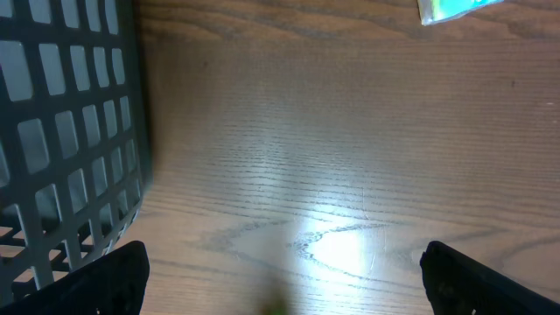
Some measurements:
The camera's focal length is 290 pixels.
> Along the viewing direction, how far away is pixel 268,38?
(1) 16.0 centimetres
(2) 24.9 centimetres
(2) 24.9 centimetres
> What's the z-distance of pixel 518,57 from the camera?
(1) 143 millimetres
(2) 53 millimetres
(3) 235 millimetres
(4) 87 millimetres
(3) 235 millimetres
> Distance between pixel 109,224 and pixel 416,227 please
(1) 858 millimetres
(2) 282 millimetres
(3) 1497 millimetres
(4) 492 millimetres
(2) 282 millimetres
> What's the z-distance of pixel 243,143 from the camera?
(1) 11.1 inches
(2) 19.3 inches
(1) 11.1 inches
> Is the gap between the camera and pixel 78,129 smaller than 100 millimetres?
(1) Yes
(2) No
(2) No
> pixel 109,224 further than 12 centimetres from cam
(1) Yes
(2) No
(1) Yes
